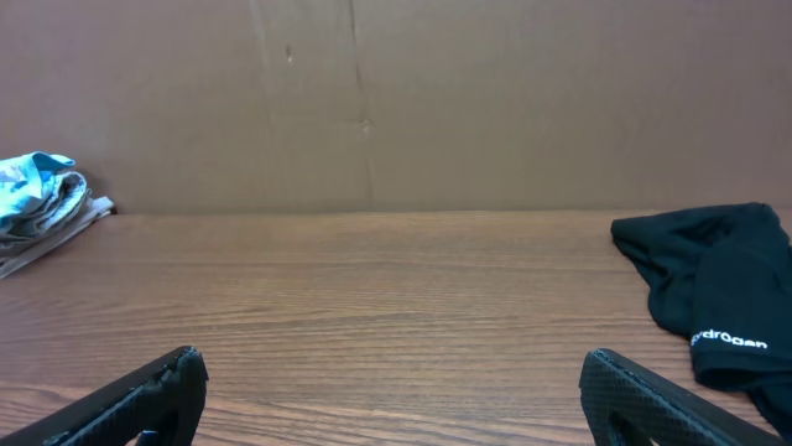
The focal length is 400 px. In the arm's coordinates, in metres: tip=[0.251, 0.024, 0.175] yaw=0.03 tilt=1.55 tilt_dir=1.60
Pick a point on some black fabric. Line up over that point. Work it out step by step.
Black fabric: at (708, 253)
Going straight down, the gripper lands: below the image
Gap right in the image ~ 0.310 m
Gap up in the image ~ 0.279 m
Image right, in the arm's axes = (cos(yaw), sin(yaw)) = (cos(0.03), sin(0.03)) = (1.000, 0.030)
Image up, in the arm's axes = (-sin(yaw), cos(yaw)) = (-0.030, 1.000)
Move = gap right * image right + gap up * image up = 0.310 * (1.000, 0.030) + 0.279 * (-0.030, 1.000) = (0.302, 0.288) m
Goal = tip + move = (0.251, 0.024) + (0.302, 0.288) = (0.553, 0.312) m
Distance to move = sqrt(0.302**2 + 0.288**2) = 0.417 m
Already lined up (within 0.02 m)? 0.417 >= 0.02, so no
